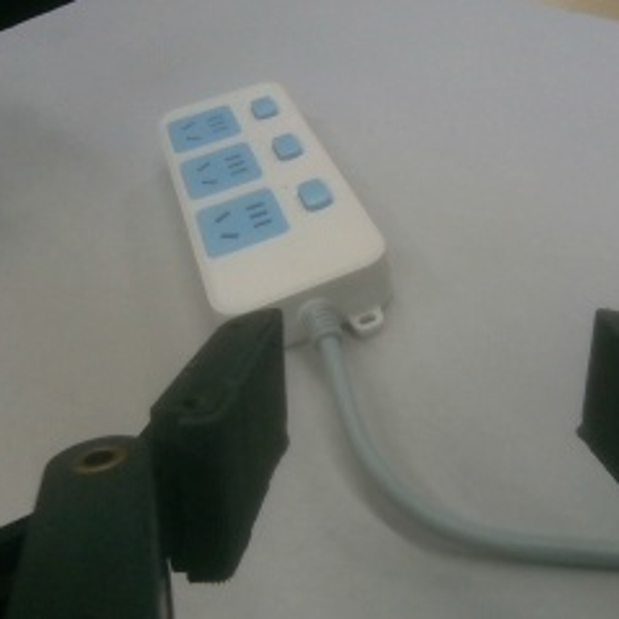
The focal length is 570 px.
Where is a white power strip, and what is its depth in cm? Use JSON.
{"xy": [286, 242], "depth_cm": 22.5}
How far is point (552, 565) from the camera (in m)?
0.165
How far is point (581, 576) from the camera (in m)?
0.163
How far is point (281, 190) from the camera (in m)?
0.247
